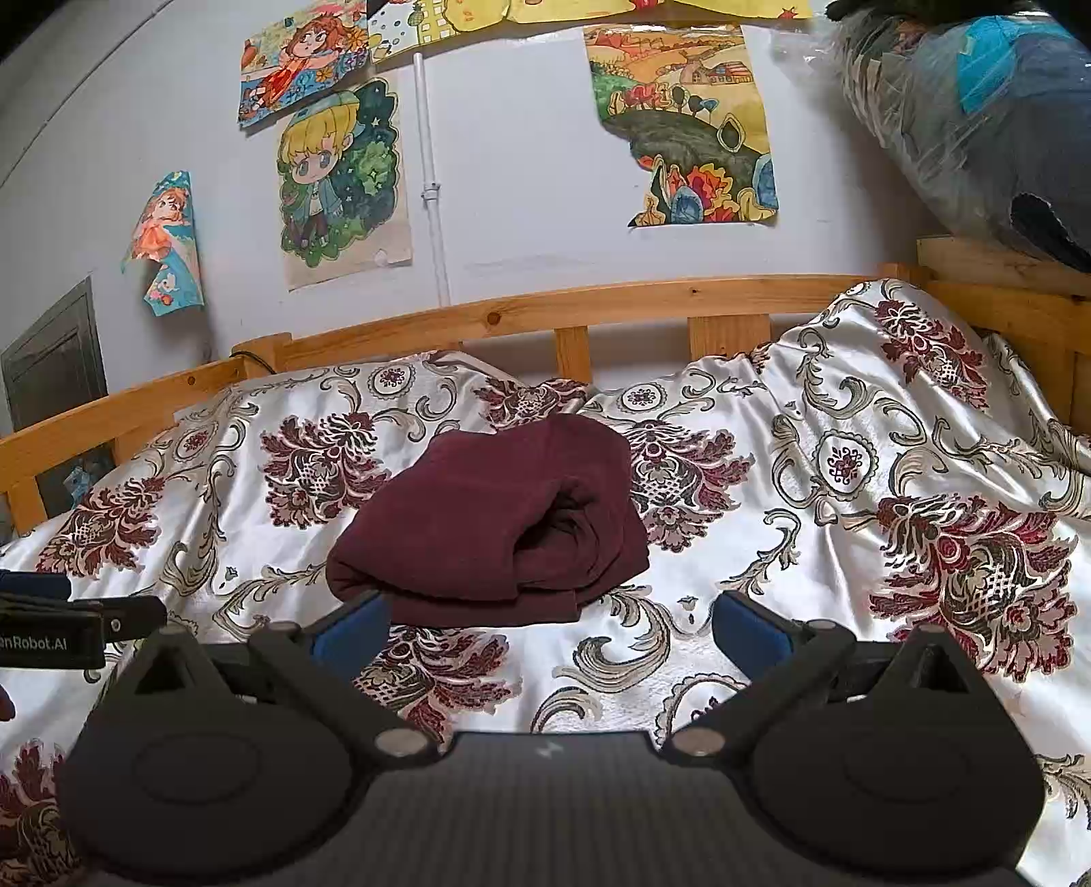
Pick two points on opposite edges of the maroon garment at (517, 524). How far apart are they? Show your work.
Real size ≈ 23.9 cm
Edges: (330, 554), (634, 507)
Size in the image = √((634 − 330)² + (554 − 507)²) = 308 px
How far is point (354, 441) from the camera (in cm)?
57.0
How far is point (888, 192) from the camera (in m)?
0.589
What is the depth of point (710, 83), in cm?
58.2
